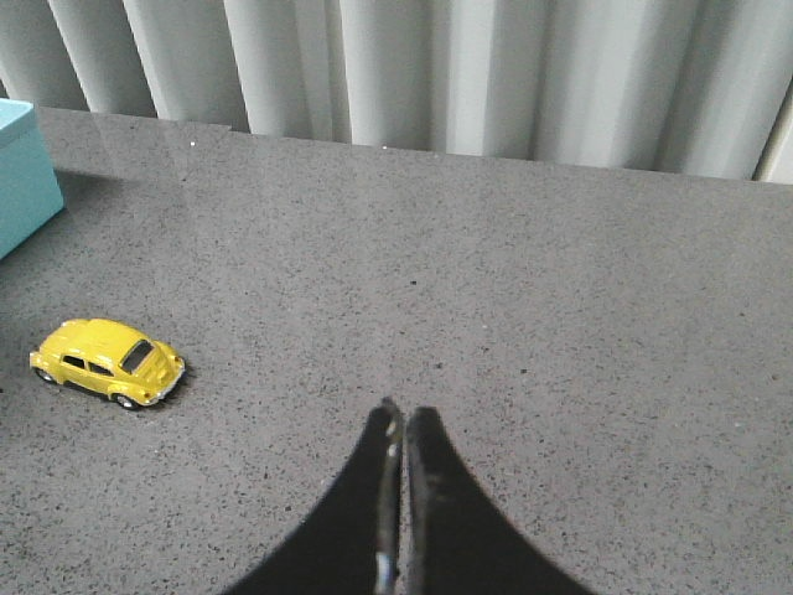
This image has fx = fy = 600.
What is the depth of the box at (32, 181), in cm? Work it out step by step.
Real span ~ 11.5 cm
Opposite edges: (32, 104), (32, 234)
Span in the image = 234 - 104 = 130 px
Distance from the camera = focal length * real span / span in the image = 600 * 11.5 / 130 = 53.1 cm
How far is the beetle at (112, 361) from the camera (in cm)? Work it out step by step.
Real span ~ 9.8 cm
Opposite edges: (45, 339), (179, 384)
Span in the image = sqrt((179 - 45)**2 + (384 - 339)**2) = 141 px
Distance from the camera = focal length * real span / span in the image = 600 * 9.8 / 141 = 41.7 cm
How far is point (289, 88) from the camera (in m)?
0.677
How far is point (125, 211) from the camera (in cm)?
59.0
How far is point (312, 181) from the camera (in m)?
0.625
